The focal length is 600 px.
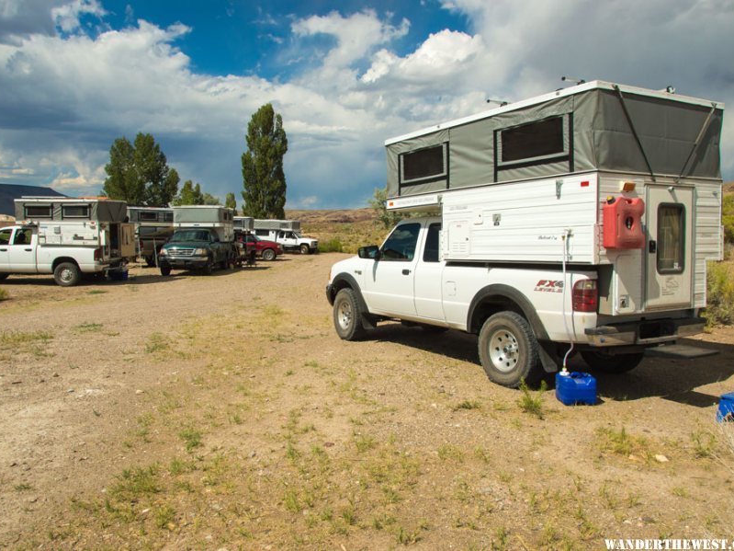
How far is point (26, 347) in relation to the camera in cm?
913

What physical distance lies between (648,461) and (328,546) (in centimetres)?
273

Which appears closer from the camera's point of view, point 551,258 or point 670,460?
point 670,460

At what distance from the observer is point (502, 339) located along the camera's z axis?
6.99 meters

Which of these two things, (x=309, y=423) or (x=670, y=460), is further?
(x=309, y=423)

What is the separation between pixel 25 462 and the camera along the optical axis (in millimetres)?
4882

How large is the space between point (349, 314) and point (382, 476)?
5250 millimetres

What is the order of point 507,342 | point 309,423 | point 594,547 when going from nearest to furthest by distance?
point 594,547 < point 309,423 < point 507,342

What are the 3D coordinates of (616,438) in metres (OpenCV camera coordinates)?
(2.15, 1.40, 5.22)

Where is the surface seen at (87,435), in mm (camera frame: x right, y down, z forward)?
(-2573, 1472, 5525)

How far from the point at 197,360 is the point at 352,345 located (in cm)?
236

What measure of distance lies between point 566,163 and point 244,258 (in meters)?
23.0

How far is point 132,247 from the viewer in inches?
820

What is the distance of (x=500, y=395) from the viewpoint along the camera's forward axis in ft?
22.0

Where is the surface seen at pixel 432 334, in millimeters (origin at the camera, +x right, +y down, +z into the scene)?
(1115, 1006, 10344)

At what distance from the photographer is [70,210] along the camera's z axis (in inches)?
731

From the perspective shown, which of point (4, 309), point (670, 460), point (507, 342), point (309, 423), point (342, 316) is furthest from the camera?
point (4, 309)

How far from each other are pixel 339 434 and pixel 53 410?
3046 millimetres

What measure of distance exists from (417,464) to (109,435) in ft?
9.44

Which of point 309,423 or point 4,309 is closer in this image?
point 309,423

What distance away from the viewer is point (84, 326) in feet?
36.6

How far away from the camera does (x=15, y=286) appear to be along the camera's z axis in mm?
18562

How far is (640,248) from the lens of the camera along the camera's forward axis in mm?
6091
